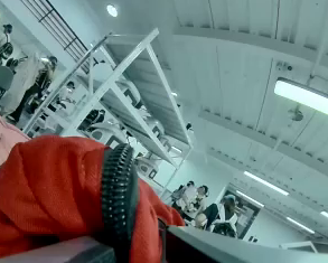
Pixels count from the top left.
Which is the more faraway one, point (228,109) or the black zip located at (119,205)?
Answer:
Point (228,109)
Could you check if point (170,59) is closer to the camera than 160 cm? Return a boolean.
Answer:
False
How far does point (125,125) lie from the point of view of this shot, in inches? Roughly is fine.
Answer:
About 83 in
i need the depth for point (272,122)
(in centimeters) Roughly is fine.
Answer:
About 263 cm
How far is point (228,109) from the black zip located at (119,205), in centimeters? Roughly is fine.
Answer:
About 332 cm
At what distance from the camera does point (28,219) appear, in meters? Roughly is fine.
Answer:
About 0.07 m
